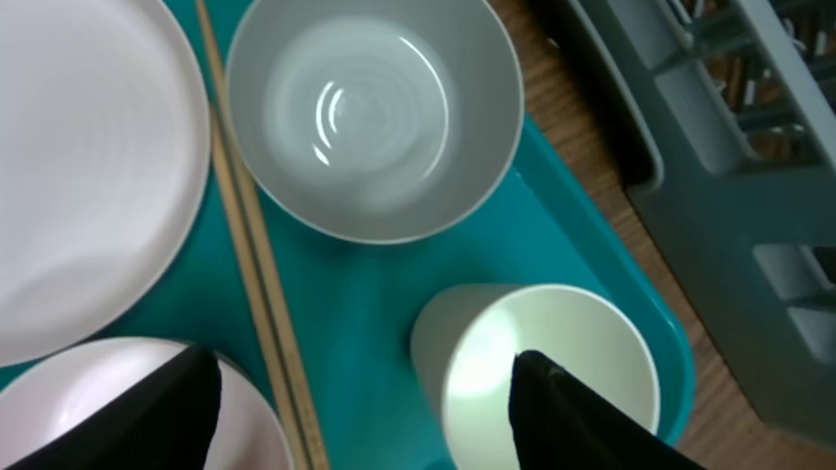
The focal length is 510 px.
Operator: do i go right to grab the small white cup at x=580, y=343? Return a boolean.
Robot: True
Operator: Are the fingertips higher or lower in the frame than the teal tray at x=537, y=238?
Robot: In the frame, the fingertips appear lower than the teal tray at x=537, y=238.
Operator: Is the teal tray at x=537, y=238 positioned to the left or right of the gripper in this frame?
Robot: Confirmed: right.
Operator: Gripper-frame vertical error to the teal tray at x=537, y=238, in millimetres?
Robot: It's 61 mm down.
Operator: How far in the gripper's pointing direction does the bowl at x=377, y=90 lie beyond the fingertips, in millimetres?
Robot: 165 mm more.
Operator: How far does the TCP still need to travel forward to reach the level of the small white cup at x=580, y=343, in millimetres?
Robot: 71 mm forward.
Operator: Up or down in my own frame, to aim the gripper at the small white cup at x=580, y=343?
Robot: Move down.
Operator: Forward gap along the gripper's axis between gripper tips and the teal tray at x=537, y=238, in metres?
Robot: Still 0.148 m.
